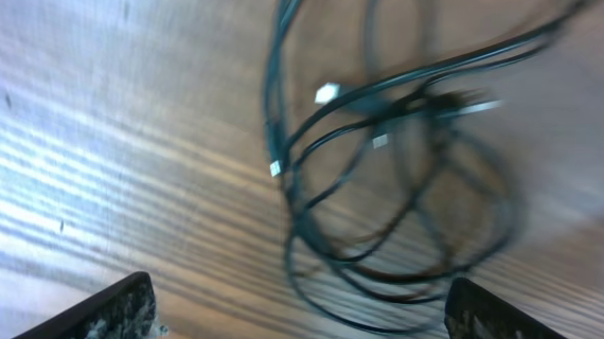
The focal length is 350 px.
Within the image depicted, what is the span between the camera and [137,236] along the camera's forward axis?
7.84 inches

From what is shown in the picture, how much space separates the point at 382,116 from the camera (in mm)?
193

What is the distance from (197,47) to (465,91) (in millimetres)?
148

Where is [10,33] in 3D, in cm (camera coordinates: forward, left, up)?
(15.8, 13.5, 6.3)

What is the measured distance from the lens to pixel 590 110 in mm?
209

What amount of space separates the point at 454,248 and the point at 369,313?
2.90 inches

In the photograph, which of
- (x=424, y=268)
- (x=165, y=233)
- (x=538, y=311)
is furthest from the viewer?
(x=538, y=311)

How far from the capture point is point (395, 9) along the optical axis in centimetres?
17.6

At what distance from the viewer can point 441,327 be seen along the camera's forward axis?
25.3cm

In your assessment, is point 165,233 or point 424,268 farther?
point 424,268

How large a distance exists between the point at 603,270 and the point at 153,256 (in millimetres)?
322

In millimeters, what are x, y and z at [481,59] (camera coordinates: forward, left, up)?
(190, -100, 61)

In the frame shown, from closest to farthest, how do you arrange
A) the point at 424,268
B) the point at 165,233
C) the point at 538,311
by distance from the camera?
1. the point at 165,233
2. the point at 424,268
3. the point at 538,311

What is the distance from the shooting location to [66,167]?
181 millimetres

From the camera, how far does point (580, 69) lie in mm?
199

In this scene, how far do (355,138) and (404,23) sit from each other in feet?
0.213

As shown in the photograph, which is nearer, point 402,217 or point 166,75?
point 166,75

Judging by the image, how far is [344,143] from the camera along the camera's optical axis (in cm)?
19.6

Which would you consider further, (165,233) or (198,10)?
(165,233)

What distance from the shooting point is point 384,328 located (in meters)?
0.246

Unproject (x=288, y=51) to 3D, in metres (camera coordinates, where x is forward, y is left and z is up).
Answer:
(0.176, 0.007, 0.060)

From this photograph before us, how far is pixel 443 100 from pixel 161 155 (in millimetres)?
160

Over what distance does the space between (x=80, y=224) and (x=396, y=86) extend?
193mm
